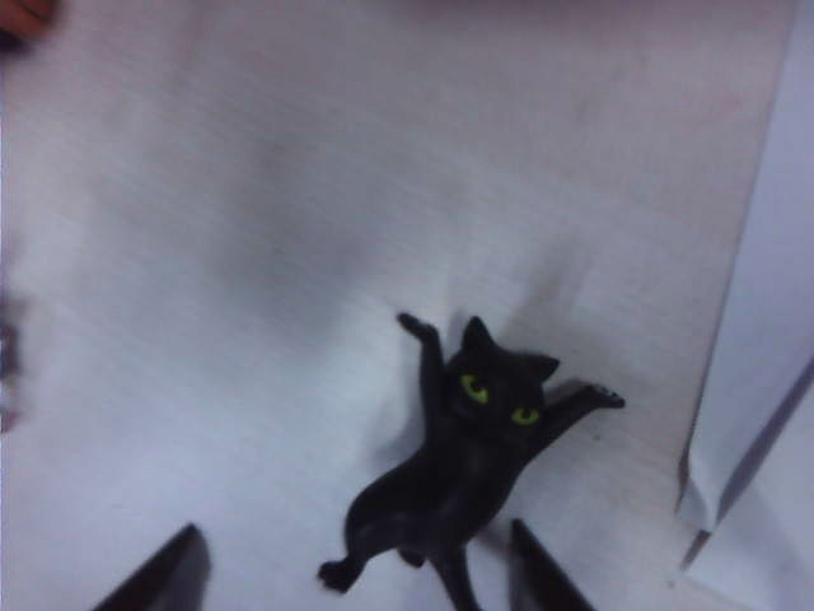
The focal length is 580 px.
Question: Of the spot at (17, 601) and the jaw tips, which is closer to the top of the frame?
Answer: the jaw tips

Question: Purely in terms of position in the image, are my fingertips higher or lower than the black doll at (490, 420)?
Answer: lower

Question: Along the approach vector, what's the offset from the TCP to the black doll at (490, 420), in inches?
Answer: 0.5 in

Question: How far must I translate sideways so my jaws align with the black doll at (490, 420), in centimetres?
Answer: right by 2.2 cm

